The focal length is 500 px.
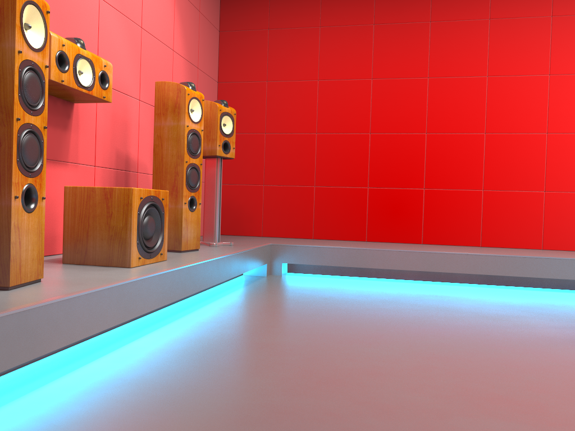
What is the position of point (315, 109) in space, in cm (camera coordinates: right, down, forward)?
(27, -100, 469)

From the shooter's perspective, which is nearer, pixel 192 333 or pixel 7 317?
pixel 7 317

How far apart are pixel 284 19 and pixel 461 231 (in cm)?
257

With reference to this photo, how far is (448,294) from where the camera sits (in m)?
3.30

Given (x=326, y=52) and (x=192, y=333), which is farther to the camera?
(x=326, y=52)

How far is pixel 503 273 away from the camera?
3.60 m

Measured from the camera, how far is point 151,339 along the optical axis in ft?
6.53

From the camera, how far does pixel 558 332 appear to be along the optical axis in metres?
2.33

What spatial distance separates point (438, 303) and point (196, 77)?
2824 mm

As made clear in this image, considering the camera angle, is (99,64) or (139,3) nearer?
(99,64)

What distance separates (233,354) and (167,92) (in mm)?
1820

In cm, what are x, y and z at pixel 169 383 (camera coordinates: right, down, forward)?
(-36, 51, 151)

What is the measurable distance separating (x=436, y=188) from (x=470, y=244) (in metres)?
0.58

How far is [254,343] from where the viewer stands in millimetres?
1972

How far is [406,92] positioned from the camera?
4.51m

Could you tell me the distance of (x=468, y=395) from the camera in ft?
4.89

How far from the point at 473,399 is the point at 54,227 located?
2181 millimetres

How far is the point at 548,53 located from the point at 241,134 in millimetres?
2815

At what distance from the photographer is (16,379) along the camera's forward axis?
1.50 metres

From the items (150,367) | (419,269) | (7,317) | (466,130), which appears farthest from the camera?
(466,130)

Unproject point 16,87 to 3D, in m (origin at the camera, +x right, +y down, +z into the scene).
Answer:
(-0.86, -0.41, 1.58)

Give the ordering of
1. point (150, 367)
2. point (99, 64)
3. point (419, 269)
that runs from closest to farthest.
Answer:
point (150, 367) < point (99, 64) < point (419, 269)

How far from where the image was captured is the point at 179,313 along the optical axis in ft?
8.12
